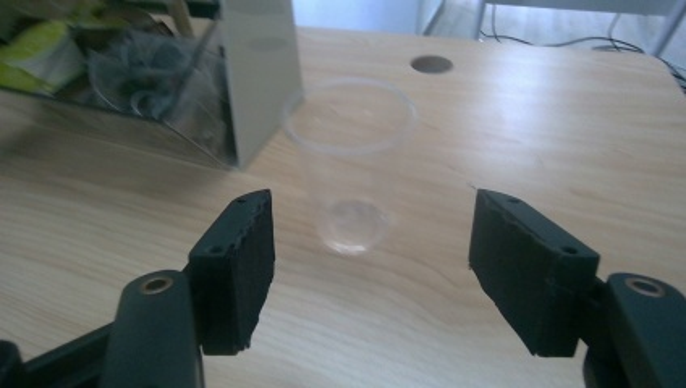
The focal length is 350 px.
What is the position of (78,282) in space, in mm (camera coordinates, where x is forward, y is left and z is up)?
(227, 171, -58)

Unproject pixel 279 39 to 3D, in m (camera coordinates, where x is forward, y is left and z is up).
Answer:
(0.303, 0.055, 0.133)

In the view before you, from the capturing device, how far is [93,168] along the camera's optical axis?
0.310 m

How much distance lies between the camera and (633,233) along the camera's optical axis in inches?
9.19

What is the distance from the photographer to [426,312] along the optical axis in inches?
7.97

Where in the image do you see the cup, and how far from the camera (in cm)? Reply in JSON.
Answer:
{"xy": [356, 227], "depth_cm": 22.0}

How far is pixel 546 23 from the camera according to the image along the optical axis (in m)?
1.990

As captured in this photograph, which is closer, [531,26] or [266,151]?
[266,151]

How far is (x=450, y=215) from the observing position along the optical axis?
252 mm

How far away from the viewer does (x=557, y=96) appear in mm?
356

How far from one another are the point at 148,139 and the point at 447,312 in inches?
10.17

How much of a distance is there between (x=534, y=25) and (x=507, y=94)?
2.055 m

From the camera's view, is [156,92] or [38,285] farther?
[156,92]

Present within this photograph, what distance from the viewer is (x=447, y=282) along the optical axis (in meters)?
0.215

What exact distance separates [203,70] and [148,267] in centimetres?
13.7

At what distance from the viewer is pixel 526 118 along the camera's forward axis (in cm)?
33.2

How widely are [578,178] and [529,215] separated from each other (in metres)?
0.237

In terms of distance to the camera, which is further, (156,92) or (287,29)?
(287,29)
